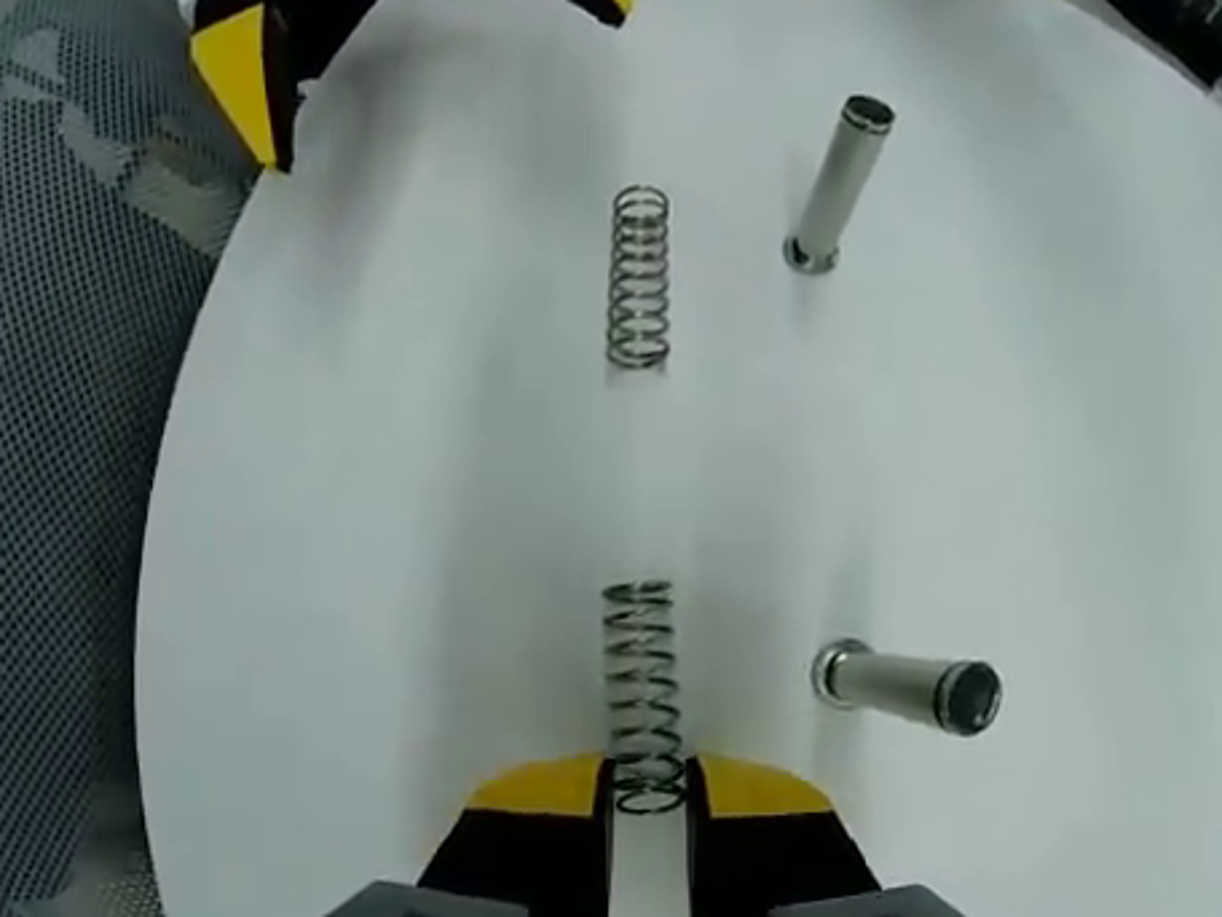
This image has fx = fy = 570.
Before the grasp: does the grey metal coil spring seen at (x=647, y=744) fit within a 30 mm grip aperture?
yep
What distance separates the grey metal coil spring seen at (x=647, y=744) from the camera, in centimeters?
Roughly 12.0 cm from the viewpoint.
